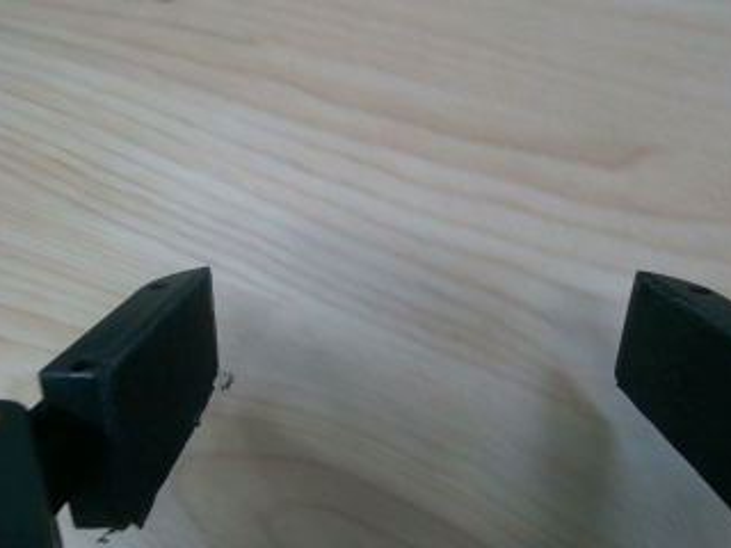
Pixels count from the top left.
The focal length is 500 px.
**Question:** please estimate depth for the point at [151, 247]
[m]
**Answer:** 0.133 m, roughly.

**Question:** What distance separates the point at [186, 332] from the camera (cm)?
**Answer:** 8.2 cm from the camera.

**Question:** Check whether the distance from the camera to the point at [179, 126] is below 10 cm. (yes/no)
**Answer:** no

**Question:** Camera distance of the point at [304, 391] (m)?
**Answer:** 0.114 m or so.

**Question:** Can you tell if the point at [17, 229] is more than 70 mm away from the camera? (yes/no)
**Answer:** yes

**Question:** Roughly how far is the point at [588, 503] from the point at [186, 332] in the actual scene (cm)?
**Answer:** It comes to 8.6 cm.

